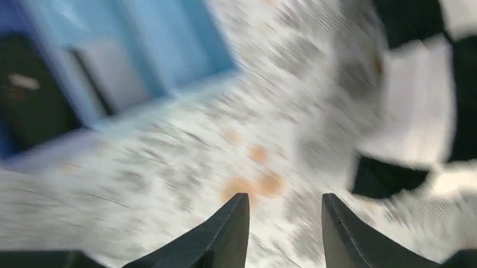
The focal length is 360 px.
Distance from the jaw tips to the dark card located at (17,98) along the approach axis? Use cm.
The dark card located at (17,98): 16.5 cm.
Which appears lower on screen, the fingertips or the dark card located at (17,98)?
The fingertips are lower in the image.
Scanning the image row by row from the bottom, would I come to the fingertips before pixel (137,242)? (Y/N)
N.
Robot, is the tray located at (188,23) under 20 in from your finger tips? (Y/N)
Y
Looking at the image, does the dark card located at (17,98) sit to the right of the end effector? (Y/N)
N
